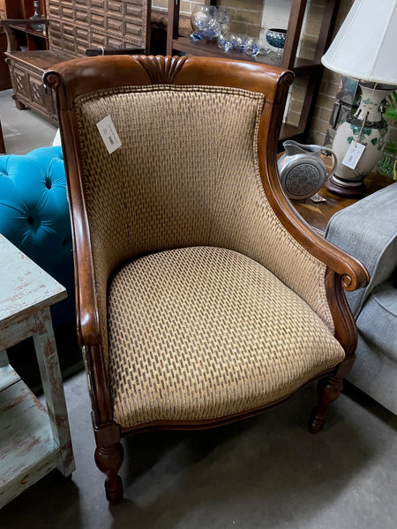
the carved wood chair frame at column 280, row 204 depth value - 1.6 m
the chair seat cushion at column 208, row 339 or the point at column 41, row 178 farther away - The point at column 41, row 178
sensor-to-white price tag at column 108, row 134 distance - 1.5 m
depth reading for the point at column 2, row 171 - 1.7 m
